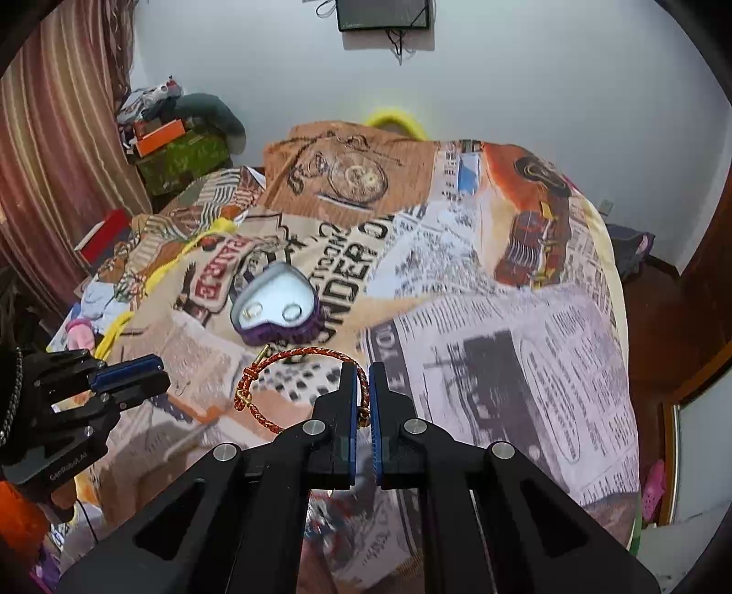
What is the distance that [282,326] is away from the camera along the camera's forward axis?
278 millimetres

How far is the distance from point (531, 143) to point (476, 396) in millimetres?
1340

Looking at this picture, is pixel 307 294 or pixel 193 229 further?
pixel 193 229

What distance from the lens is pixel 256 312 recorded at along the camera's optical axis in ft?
0.991

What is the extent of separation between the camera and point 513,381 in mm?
216

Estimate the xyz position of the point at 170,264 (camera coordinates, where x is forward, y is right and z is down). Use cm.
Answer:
(45.2, -35.6, -7.2)

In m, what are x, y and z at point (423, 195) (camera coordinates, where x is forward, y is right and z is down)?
(0.554, 0.140, -0.226)

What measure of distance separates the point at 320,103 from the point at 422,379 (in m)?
1.447

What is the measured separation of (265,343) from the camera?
298 mm

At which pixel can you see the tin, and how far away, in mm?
(275, 309), 300 mm

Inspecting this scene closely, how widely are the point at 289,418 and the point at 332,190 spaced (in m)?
0.458

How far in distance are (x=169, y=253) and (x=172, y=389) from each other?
2.029 ft

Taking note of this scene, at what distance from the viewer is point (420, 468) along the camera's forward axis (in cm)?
6.8

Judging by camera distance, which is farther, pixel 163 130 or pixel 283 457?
pixel 163 130

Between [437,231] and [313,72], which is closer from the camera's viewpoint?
[437,231]

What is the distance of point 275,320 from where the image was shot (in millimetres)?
288

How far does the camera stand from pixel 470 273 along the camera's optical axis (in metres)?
0.315

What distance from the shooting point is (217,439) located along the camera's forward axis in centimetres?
18.5

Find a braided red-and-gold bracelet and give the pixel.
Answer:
[293, 354]
